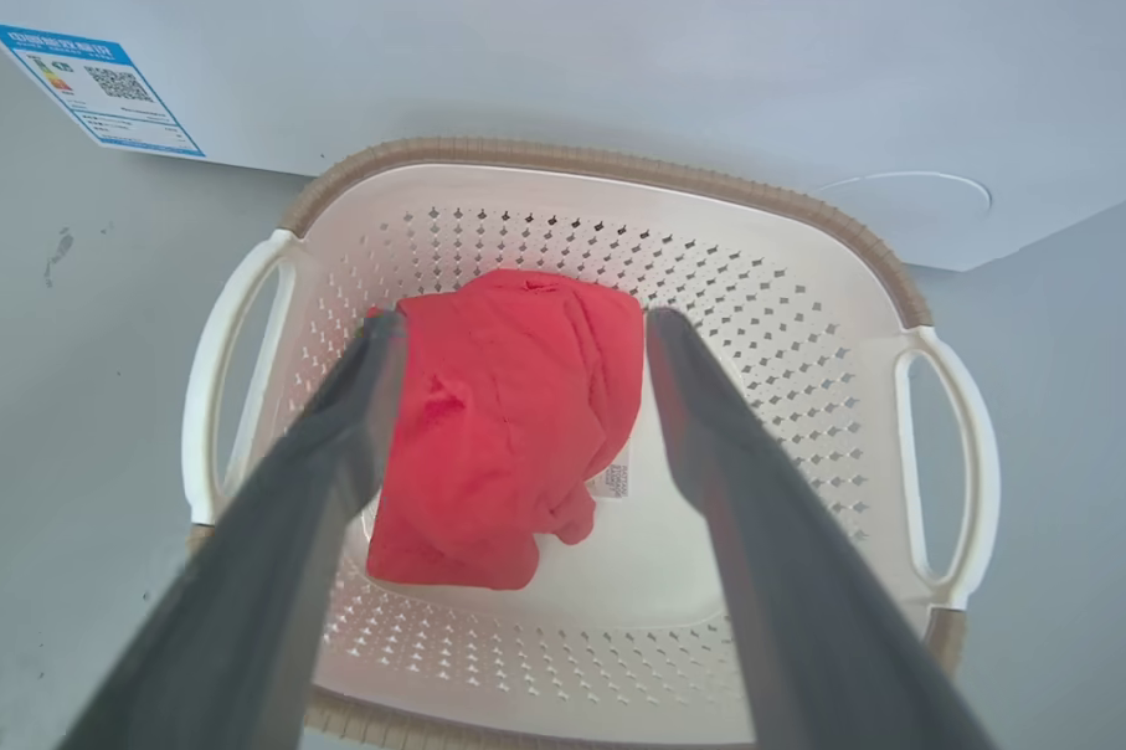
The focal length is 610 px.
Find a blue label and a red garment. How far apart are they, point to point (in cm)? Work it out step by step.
Blue label: pixel (96, 92), depth ≈ 33.7 cm
Red garment: pixel (507, 420), depth ≈ 29.0 cm
Gap across the image ≈ 29.2 cm
Depth gap = 33.7 - 29.0 = 4.7 cm
Total distance = √(gap across the image² + depth gap²) = √(29.2² + 4.7²) = 29.6 cm
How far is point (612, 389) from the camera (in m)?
0.36
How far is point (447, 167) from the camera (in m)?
0.29
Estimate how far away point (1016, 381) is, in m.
0.44
